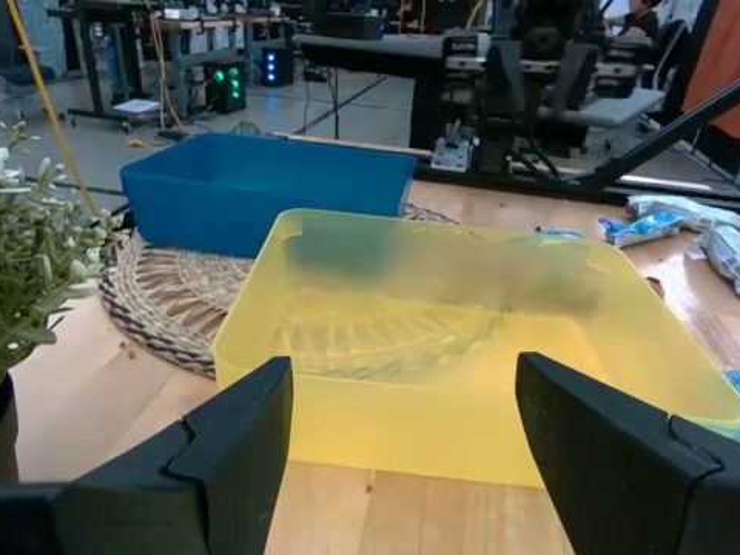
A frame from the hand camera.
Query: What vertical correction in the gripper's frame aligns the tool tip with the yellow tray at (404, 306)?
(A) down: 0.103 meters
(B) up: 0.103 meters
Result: (A) down: 0.103 meters
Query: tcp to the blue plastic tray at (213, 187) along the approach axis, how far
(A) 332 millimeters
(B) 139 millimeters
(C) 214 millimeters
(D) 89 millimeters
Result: (A) 332 millimeters
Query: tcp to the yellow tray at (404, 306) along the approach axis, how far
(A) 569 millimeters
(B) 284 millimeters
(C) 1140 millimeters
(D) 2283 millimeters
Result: (B) 284 millimeters
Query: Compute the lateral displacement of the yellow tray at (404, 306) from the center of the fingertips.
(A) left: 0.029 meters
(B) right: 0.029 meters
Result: (B) right: 0.029 meters
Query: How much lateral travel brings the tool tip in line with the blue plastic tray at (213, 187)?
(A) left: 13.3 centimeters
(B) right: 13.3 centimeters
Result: (A) left: 13.3 centimeters
